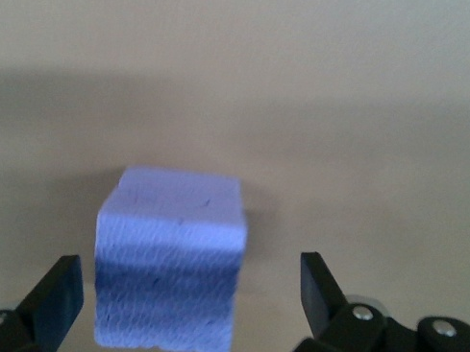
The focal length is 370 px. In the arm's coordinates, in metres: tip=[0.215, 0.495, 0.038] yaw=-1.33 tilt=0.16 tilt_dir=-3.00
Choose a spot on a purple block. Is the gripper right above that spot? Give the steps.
Purple block: pixel (169, 266)
Going straight down, the gripper lands at: (193, 258)
Gap right in the picture ≈ -0.007 m
Gap up in the picture ≈ 0.013 m, after correcting for the viewing angle (in raw pixels, the point is below the landing spot)
Picture right, in the arm's axes = (cos(yaw), sin(yaw)) = (cos(-1.33), sin(-1.33)) = (0.238, -0.971)
Picture up, in the arm's axes = (-sin(yaw), cos(yaw)) = (0.971, 0.238)
Move = gap right × picture right + gap up × picture up = -0.007 × (0.238, -0.971) + 0.013 × (0.971, 0.238) = (0.011, 0.010) m
Target = tip + move = (0.215, 0.495) + (0.011, 0.010) = (0.226, 0.505) m
Distance to move = √(0.011² + 0.010²) = 0.015 m
Lined up (within 0.02 m)? 0.015 < 0.02, so yes
